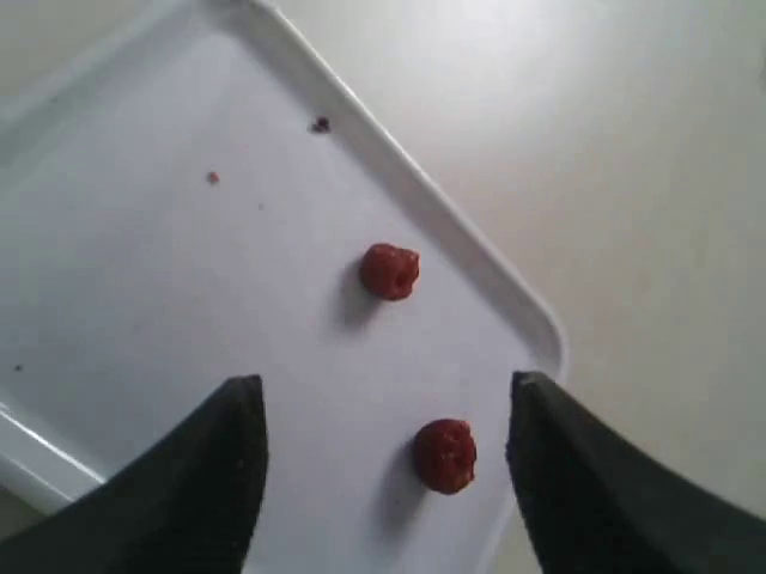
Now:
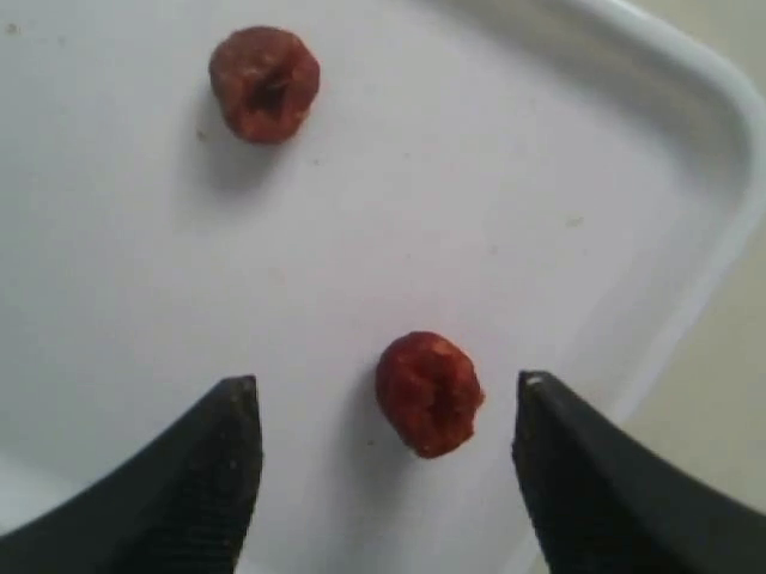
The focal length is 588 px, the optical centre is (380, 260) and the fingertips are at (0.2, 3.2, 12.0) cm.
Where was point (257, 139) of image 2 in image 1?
[390, 297]
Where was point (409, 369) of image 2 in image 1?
[447, 435]
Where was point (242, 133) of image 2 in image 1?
[385, 292]
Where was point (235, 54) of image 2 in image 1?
[394, 254]
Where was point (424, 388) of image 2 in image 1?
[456, 445]
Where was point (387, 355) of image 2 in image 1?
[424, 431]
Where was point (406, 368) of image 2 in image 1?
[445, 434]
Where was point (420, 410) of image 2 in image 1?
[454, 459]
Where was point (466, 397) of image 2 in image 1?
[472, 454]
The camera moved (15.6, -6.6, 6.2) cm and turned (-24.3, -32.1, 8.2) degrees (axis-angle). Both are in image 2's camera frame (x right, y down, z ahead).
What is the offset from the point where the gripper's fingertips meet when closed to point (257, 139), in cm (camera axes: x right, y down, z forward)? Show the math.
In image 1: (390, 297)
Lens distortion: small
With the camera's turn undone = (390, 297) rotated by (24.3, 32.1, -8.2) degrees = (769, -21)
Disparity in x = 769 - 257 = 512 px
Pixels from centre = 769 - 380 = 389 px
Depth = (focal length * move right - pixels from centre * move ahead) / disparity = (588 * 15.6 - 389 * 6.2) / 512 = (9172.8 - 2411.8) / 512 = 6761 / 512 = 13.2 cm
Right of the camera = (x - centre x) * depth / focal length = (257 - 380) * 13.2 / 588 = -2.8 cm
Down from the camera = (y - centre y) * depth / focal length = (139 - 260) * 13.2 / 588 = -2.7 cm
From the fingertips = (right, down, depth) - fingertips = (-2.8, -2.7, 13.2) - (0.2, 3.2, 12.0) = (-3.0, -5.9, 1.2) cm
Would the fingertips close on that exact spot? no
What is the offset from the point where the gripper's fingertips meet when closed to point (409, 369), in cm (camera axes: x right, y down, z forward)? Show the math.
In image 1: (447, 435)
Lens distortion: small
With the camera's turn undone = (447, 435) rotated by (24.3, 32.1, -8.2) degrees = (856, 143)
Disparity in x = 856 - 409 = 447 px
Pixels from centre = 856 - 380 = 476 px
Depth = (focal length * move right - pixels from centre * move ahead) / disparity = (588 * 15.6 - 476 * 6.2) / 447 = (9172.8 - 2951.2) / 447 = 6221.6 / 447 = 13.9 cm
Right of the camera = (x - centre x) * depth / focal length = (409 - 380) * 13.9 / 588 = 0.7 cm
Down from the camera = (y - centre y) * depth / focal length = (369 - 260) * 13.9 / 588 = 2.6 cm
From the fingertips = (right, down, depth) - fingertips = (0.7, 2.6, 13.9) - (0.2, 3.2, 12.0) = (0.5, -0.6, 1.9) cm
Would the fingertips close on that exact spot? no
